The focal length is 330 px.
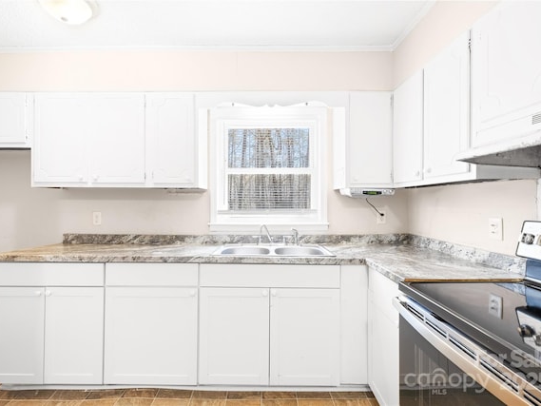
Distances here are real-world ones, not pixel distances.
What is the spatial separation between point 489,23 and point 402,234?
5.57ft

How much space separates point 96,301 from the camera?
2.06 metres

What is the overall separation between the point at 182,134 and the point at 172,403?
1804 millimetres

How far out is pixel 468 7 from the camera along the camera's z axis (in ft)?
5.62

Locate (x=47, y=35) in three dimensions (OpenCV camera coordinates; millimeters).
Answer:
(-1683, -1260, 2437)

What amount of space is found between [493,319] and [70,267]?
87.6 inches

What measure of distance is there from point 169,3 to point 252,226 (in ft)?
5.54

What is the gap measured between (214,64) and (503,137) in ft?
6.92

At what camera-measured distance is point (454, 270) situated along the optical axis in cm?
161

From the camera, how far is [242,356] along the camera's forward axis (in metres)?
2.03

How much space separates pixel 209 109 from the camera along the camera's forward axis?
2731 mm

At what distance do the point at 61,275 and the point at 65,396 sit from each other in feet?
2.48

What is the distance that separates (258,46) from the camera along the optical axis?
102 inches

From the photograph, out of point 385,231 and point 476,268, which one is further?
point 385,231

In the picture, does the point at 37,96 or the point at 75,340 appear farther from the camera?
the point at 37,96

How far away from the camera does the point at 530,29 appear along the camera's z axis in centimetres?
112

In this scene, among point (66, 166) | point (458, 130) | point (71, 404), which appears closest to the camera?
point (458, 130)

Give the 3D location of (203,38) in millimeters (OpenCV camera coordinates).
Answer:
(-512, -1263, 2494)

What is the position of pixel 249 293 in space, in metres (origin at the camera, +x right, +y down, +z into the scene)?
(-0.13, 0.57, 2.04)

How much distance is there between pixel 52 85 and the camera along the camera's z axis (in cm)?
261

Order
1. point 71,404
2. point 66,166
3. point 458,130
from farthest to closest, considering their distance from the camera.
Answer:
point 66,166 → point 71,404 → point 458,130

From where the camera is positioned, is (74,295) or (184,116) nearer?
(74,295)

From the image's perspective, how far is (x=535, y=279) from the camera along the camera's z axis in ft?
4.40
